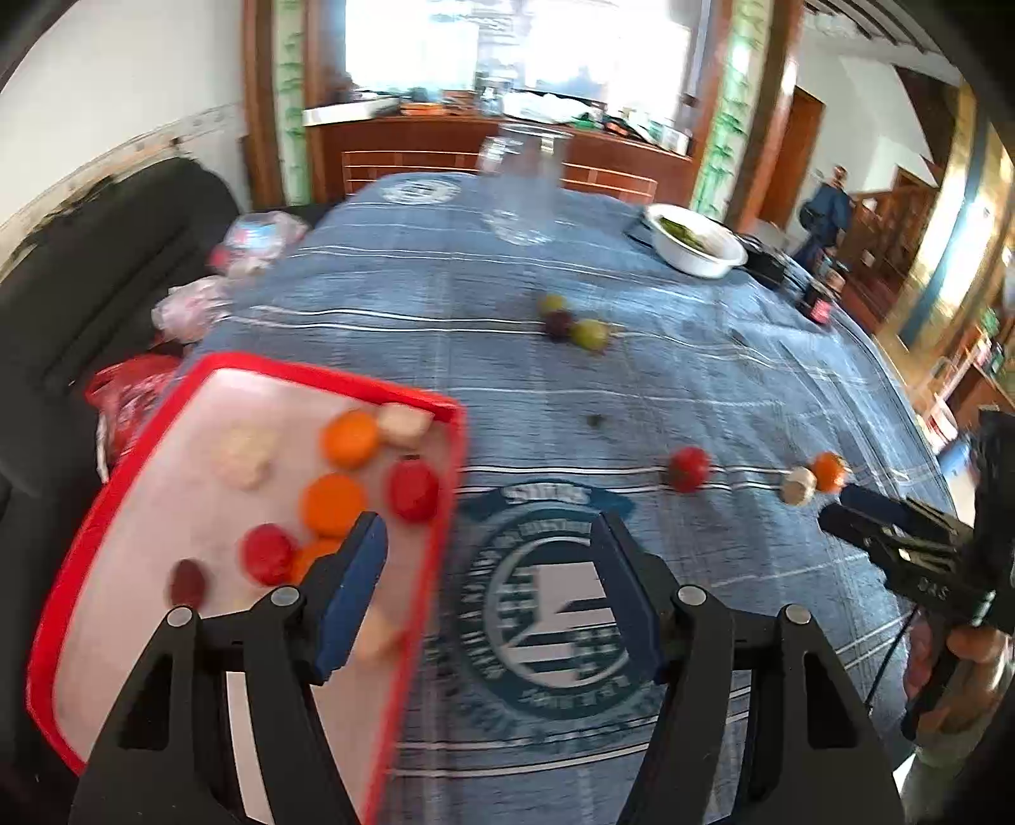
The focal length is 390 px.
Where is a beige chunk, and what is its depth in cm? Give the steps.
Position in the image: (403, 425)
Opposite edges: (376, 418), (425, 432)
Size in pixels = √((425 − 376)² + (432 − 418)²) = 51 px
Real size ≈ 3.0 cm
Distance = focal length × real size ÷ size in pixels = 390 × 3.0 ÷ 51 = 22.9 cm
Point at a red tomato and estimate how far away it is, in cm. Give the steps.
Position in the image: (413, 485)
Opposite edges: (413, 456), (413, 522)
Size in pixels = 522 − 456 = 66 px
Real size ≈ 3.4 cm
Distance = focal length × real size ÷ size in pixels = 390 × 3.4 ÷ 66 = 20.1 cm
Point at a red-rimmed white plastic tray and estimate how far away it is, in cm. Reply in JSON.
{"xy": [163, 508], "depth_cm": 17.3}
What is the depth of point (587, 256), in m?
0.443
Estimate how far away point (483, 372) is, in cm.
28.8
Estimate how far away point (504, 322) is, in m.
0.332
